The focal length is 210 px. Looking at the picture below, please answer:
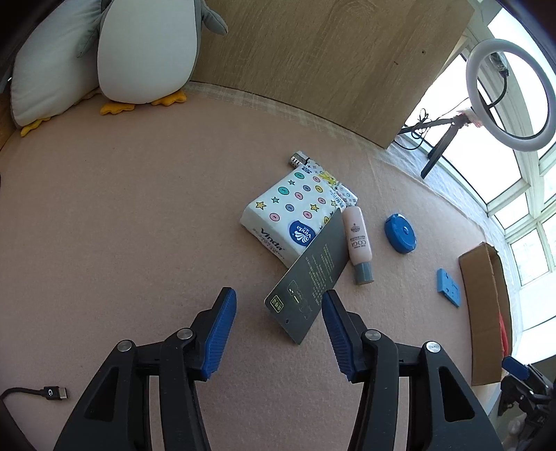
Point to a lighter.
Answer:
(299,160)

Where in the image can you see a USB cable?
[52,394]

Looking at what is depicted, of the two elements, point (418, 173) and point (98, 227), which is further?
point (418, 173)

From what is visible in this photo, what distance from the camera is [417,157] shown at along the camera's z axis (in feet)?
1.390

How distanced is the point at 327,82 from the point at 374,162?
0.464 ft

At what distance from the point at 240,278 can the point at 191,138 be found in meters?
0.140

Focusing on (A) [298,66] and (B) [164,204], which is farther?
(A) [298,66]

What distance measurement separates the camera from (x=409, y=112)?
0.275 m

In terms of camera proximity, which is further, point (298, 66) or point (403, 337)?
point (298, 66)

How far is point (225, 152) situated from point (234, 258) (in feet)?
0.343

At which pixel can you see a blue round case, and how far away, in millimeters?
(400, 232), 214 millimeters

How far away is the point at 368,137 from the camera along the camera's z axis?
1.061 feet

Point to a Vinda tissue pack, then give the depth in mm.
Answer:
(292, 212), 145 mm

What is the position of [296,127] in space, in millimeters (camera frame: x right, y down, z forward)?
(23, -144, 253)

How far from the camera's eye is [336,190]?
0.664ft

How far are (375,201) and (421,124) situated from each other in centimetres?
31.2

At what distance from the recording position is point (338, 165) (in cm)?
24.4

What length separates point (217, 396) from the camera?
9.9 cm

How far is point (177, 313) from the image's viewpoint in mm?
114

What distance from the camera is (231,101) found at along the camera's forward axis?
232 millimetres

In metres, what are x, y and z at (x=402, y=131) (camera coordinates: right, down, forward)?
(0.282, -0.243, 0.390)

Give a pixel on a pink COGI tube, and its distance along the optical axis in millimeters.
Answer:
[358,243], 175 millimeters

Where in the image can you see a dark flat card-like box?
(309, 278)
